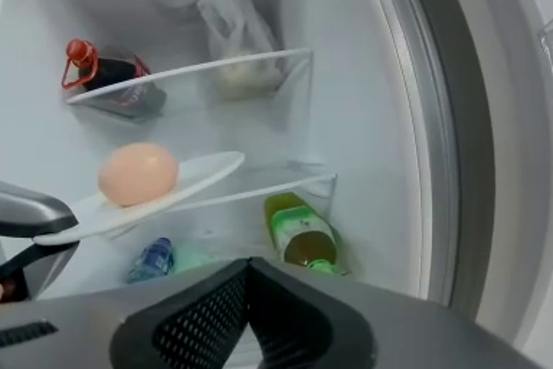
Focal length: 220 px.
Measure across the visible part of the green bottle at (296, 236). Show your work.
Actual size ≈ 9.1 cm
Endpoints: (273, 244), (328, 226)
Size in the image = √((328 - 273)² + (244 - 226)²) = 58 px
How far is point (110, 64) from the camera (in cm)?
30.3
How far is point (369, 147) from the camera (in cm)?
23.8
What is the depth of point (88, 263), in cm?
27.4
